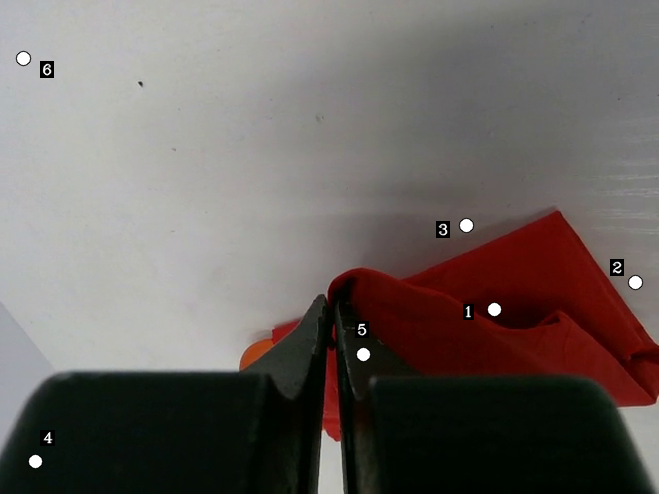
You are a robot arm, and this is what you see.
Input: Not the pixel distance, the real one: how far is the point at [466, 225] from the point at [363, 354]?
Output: 6.8 cm.
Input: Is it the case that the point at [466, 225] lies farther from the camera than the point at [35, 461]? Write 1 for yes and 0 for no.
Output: 1
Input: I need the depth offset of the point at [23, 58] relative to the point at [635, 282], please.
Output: 7.6 cm.
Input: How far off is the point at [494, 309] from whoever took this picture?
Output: 13.8 cm.
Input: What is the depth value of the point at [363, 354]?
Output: 8.7 cm.
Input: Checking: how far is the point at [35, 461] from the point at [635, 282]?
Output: 14.4 cm.
